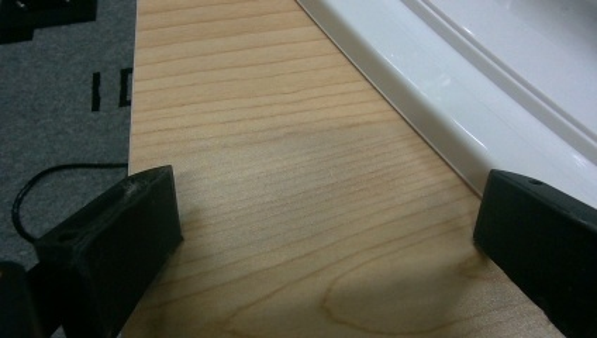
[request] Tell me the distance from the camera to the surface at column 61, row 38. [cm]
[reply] 103.0 centimetres.
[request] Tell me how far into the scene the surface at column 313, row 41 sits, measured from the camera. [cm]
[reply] 13.4 centimetres.
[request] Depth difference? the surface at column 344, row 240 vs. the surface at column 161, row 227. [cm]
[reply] 2.3 centimetres.
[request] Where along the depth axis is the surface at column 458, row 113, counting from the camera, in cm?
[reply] 10.8 centimetres.
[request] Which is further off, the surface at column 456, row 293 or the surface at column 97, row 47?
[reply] The surface at column 97, row 47.
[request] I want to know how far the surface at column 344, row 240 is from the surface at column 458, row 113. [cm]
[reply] 6.1 centimetres.
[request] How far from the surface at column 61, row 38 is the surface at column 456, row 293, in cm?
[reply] 135.7 centimetres.
